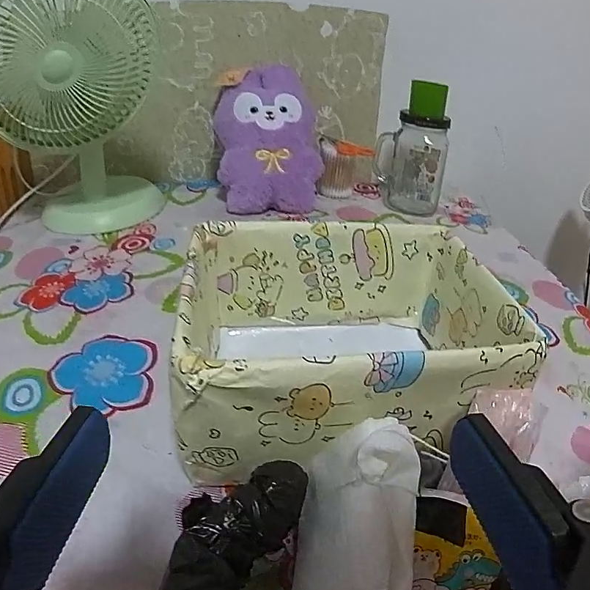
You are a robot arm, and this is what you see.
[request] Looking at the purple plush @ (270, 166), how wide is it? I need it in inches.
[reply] 5.0
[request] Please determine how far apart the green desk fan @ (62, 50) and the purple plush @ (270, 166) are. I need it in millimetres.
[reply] 295
